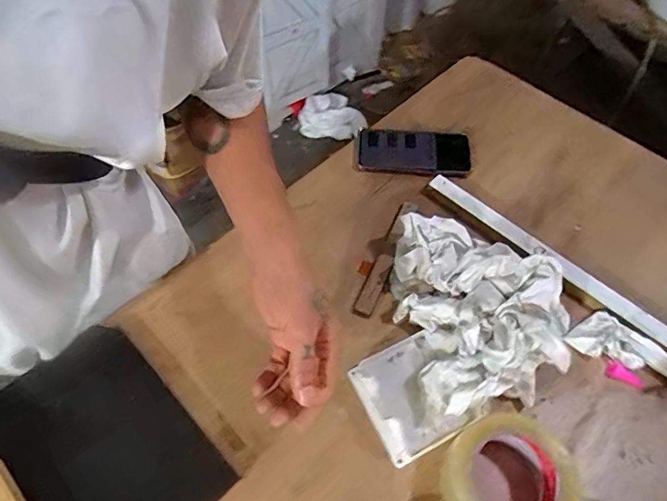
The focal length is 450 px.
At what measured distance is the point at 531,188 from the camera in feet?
2.17

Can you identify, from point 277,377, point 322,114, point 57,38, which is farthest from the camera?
point 322,114

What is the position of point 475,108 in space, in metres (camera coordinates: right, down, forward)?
(0.234, -0.233, 0.735)

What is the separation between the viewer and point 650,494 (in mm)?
449

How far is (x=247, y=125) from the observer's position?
417 mm

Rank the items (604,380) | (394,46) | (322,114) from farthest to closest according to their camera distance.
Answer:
(394,46) > (322,114) > (604,380)

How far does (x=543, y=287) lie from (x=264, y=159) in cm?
30.2

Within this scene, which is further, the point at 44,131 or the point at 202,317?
the point at 202,317

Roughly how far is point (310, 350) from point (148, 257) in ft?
0.81

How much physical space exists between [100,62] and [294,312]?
226 mm

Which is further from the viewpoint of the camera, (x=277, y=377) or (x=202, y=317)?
(x=202, y=317)

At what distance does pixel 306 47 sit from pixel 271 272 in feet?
5.43

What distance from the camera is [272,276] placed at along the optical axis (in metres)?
0.40

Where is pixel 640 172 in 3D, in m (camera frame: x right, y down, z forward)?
(0.460, -0.116, 0.658)

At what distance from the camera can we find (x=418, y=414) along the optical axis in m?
0.47

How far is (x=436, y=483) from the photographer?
17.26 inches

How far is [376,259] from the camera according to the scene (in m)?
0.56

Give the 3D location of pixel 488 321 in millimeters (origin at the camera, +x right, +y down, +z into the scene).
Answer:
(160, 73, 461)

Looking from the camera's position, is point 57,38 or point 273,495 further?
point 273,495

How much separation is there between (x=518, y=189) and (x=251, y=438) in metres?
0.50

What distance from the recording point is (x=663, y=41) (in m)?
1.41

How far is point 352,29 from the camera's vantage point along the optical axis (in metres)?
1.89

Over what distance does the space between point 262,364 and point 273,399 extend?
3.59 inches
